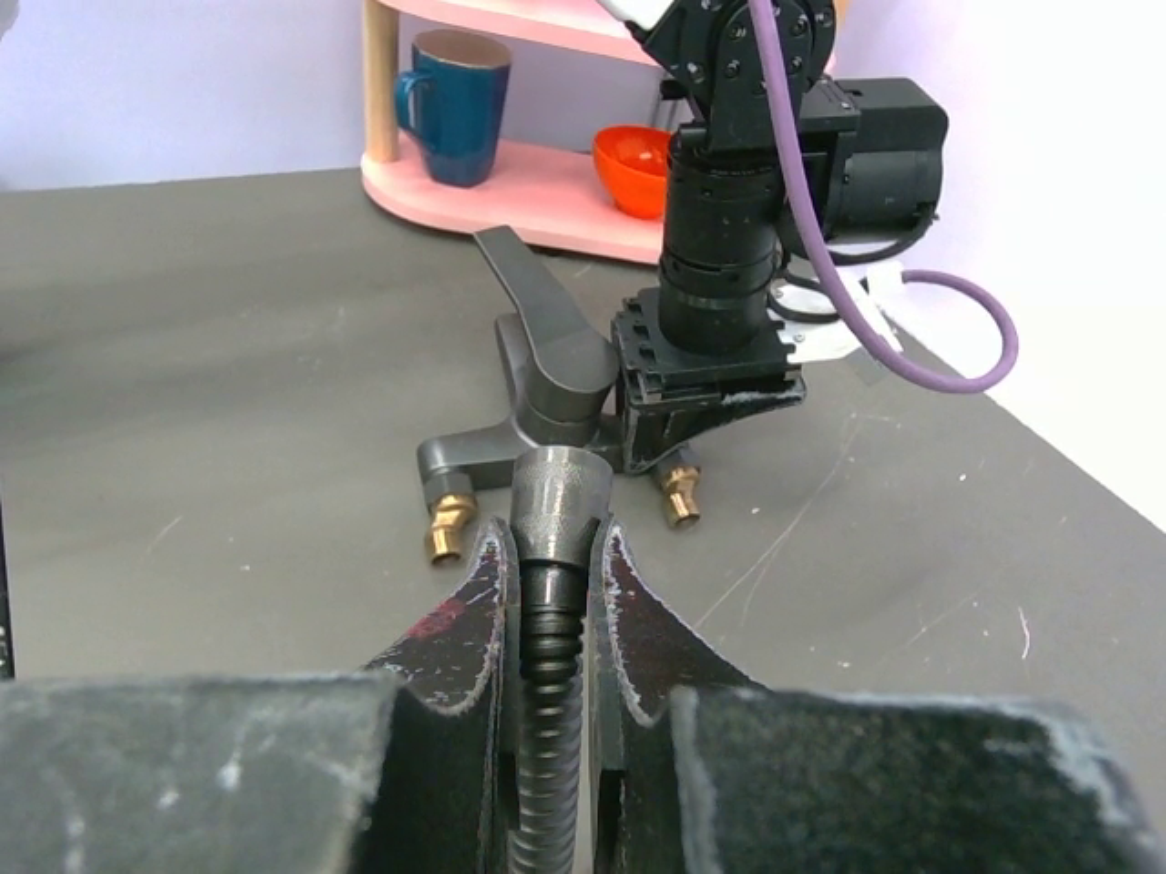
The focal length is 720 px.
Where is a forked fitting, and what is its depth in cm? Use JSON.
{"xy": [456, 510], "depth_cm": 40.2}
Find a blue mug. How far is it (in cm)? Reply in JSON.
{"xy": [456, 82], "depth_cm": 57.6}
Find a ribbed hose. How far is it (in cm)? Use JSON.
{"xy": [549, 632], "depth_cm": 8.9}
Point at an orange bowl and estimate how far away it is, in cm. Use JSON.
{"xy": [629, 153], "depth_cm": 68.9}
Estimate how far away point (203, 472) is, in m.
0.414
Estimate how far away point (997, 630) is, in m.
0.439
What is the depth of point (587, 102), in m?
0.804
